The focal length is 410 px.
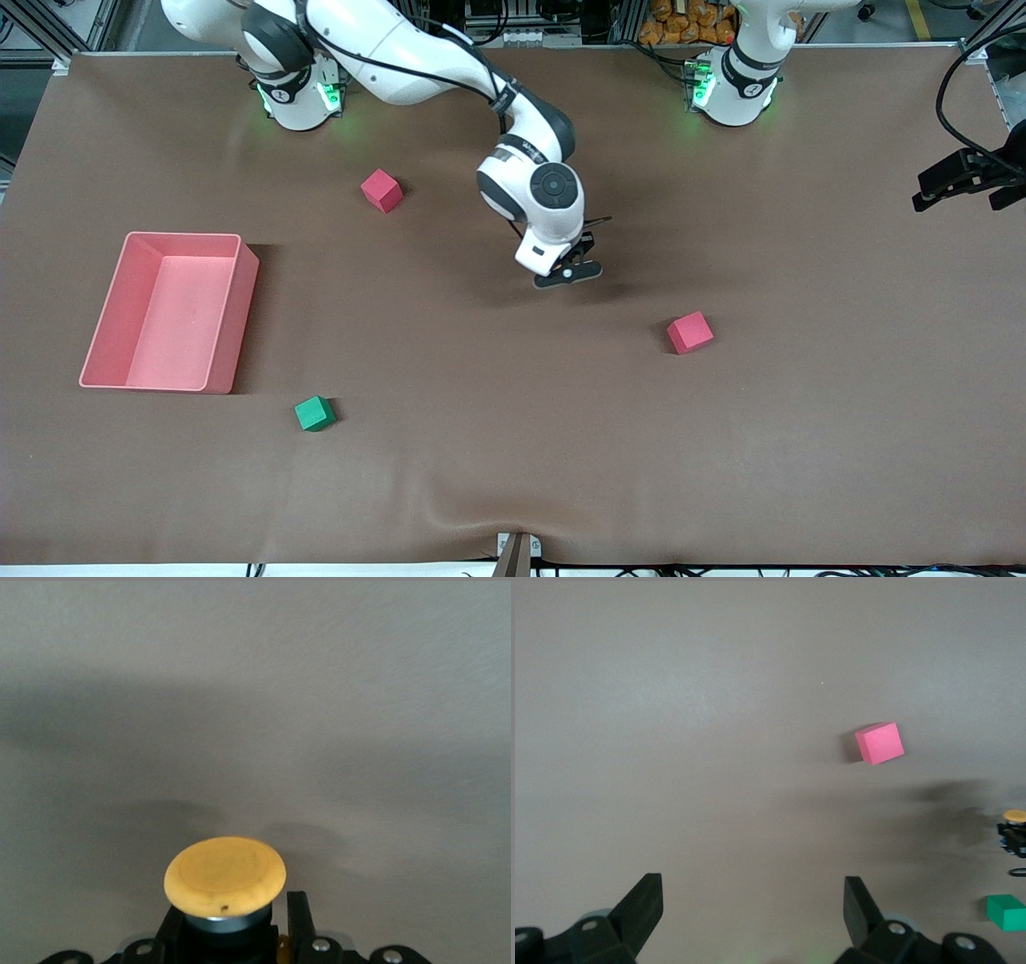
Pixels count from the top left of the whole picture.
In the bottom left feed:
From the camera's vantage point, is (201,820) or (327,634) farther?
(201,820)

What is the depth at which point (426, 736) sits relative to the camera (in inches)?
6.96

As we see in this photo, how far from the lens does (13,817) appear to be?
0.698ft

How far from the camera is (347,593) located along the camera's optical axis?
16.7 centimetres

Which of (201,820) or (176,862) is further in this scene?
(201,820)

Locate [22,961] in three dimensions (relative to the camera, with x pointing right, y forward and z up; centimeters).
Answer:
(-13.2, 23.4, -10.8)

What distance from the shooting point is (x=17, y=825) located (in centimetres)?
21.3

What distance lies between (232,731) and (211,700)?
1.7 cm

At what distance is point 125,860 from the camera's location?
21.0 centimetres

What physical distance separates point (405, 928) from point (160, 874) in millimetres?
126

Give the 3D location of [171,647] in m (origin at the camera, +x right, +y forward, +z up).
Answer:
(-0.038, 0.182, 0.057)

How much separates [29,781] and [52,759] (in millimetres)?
18

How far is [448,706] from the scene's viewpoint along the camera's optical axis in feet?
0.57

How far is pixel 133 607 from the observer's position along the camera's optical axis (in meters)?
0.18

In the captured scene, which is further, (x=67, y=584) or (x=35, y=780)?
(x=35, y=780)

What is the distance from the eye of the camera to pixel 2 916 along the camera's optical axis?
0.749 feet

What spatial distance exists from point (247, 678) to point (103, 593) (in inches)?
2.95

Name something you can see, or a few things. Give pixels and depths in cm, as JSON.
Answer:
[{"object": "button", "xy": [225, 880], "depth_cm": 12.5}]
